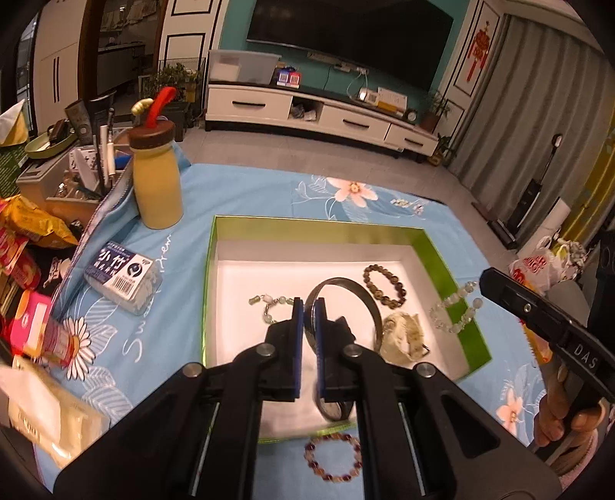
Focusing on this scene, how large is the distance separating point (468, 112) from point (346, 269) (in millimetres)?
2780

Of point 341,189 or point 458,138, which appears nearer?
point 341,189

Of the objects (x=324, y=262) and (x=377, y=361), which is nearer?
(x=377, y=361)

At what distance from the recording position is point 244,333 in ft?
0.73

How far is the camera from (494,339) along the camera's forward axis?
28.5 cm

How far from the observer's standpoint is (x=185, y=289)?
9.32 inches

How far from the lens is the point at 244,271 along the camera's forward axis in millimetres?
273

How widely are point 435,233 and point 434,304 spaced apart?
226 millimetres

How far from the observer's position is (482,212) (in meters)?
1.76

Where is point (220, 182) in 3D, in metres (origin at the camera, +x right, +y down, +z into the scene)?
(-0.150, -0.107, 0.381)

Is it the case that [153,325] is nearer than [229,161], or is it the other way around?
[153,325]

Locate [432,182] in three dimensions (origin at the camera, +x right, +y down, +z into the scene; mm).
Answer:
(1149, -562, 1907)

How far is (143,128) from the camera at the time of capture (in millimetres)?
203

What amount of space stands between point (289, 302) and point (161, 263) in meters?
0.16

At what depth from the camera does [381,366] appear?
0.223 feet

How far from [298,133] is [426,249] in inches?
66.32

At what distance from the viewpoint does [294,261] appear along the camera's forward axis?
0.30 meters

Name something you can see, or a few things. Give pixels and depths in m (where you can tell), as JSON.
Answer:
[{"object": "pale chunky bracelet", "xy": [404, 337]}, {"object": "green bead bracelet", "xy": [271, 304]}, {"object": "tissue pack", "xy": [123, 281], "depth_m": 0.187}, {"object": "green box", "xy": [432, 253], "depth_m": 0.286}, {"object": "brown bead bracelet", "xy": [384, 285]}, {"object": "dark metal bangle", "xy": [358, 290]}]
